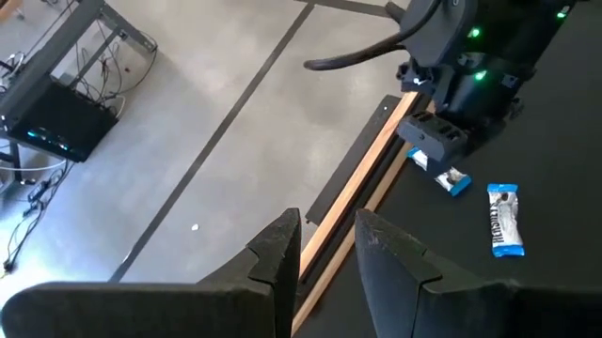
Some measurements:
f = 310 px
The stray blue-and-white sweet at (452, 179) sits 14.2 inches from the gripper's fingertips.
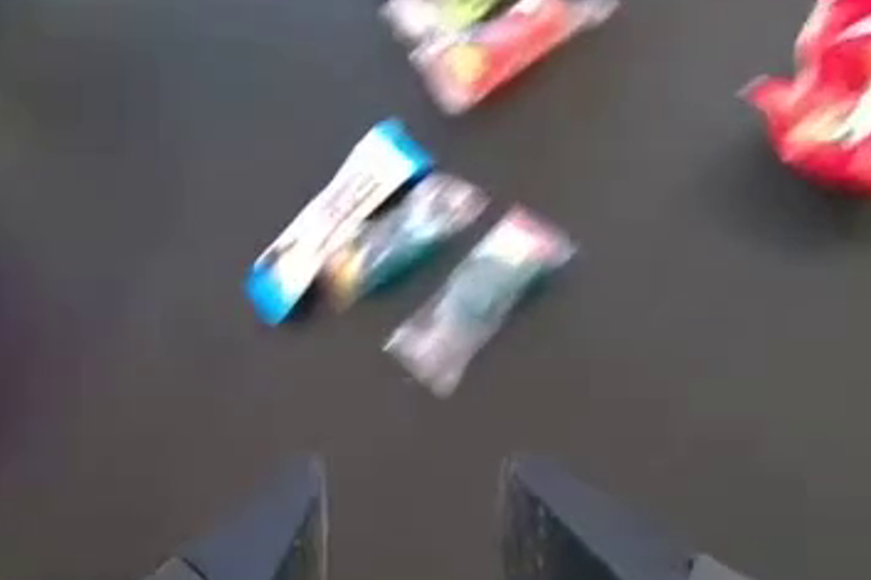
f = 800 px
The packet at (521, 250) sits 8.7 inches from the gripper's fingertips.
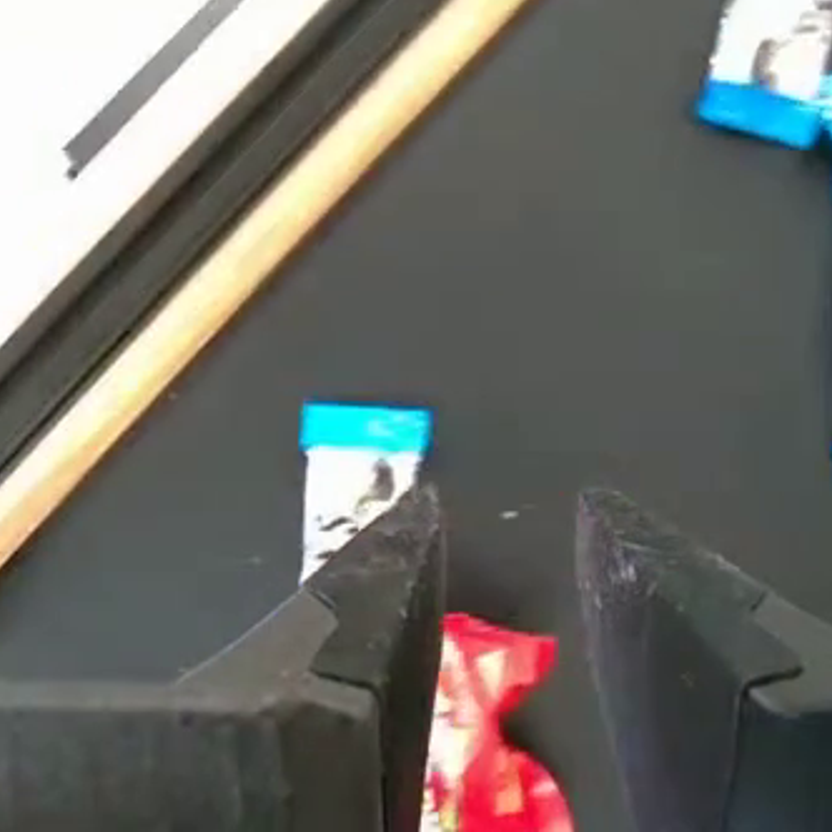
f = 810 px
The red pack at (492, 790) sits 5.2 inches from the gripper's fingertips.
